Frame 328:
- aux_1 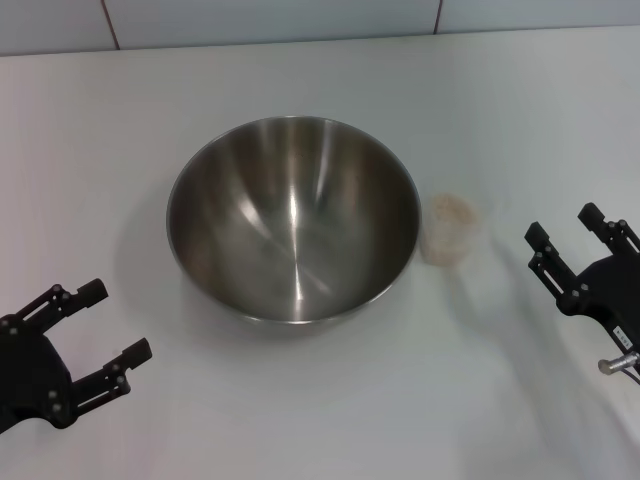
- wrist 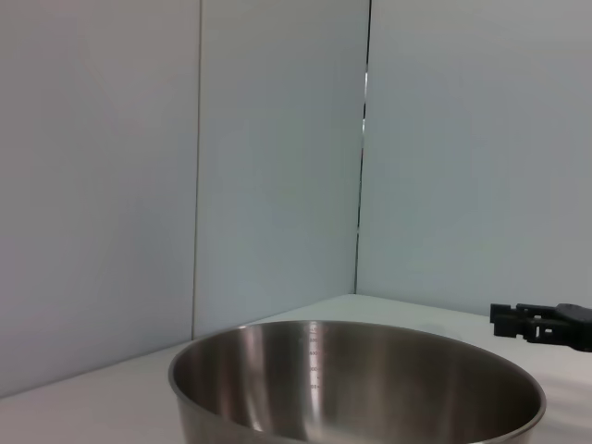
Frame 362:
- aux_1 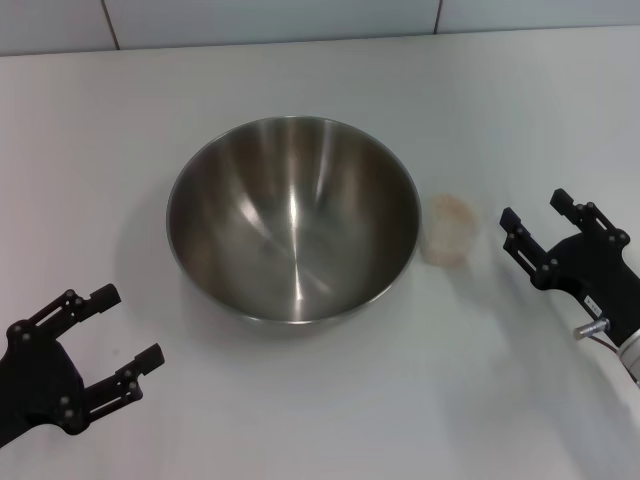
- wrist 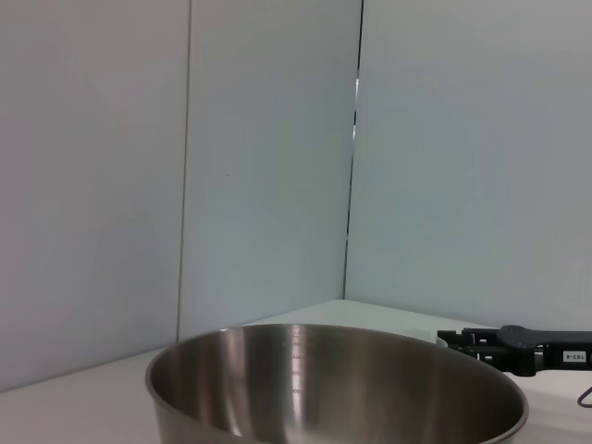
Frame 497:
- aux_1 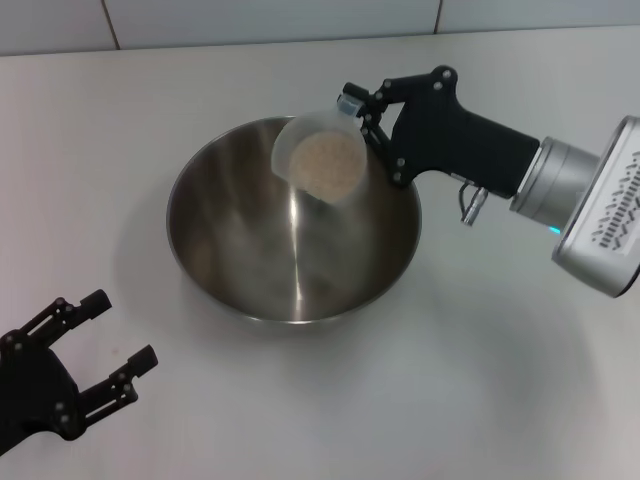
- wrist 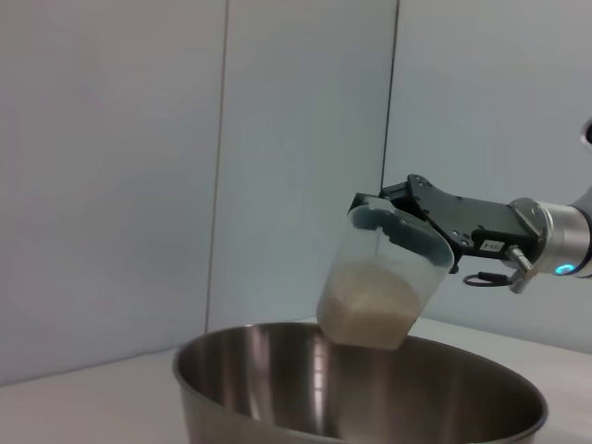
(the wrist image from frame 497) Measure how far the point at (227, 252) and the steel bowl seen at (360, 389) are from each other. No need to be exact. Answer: ~13 inches
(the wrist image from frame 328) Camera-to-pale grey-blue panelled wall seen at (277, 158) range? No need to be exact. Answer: ~31 inches
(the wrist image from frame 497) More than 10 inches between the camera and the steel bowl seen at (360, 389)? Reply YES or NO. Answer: YES
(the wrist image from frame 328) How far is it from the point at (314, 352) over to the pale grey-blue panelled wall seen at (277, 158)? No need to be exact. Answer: ~16 inches
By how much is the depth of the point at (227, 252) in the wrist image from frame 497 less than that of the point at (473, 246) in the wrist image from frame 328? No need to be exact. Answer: 7 inches
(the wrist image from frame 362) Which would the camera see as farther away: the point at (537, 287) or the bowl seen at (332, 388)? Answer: the point at (537, 287)
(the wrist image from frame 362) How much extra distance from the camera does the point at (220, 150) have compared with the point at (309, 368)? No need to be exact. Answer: ~11 inches
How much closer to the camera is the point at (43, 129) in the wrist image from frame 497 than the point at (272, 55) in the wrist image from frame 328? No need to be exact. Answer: 10 inches
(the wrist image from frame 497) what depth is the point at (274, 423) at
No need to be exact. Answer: ~16 inches
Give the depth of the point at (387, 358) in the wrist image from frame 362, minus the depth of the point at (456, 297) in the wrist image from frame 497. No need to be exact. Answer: -19 inches
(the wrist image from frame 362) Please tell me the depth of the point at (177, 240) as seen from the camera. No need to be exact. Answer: ~26 inches
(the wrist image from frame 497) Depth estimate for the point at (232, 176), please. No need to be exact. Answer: ~28 inches
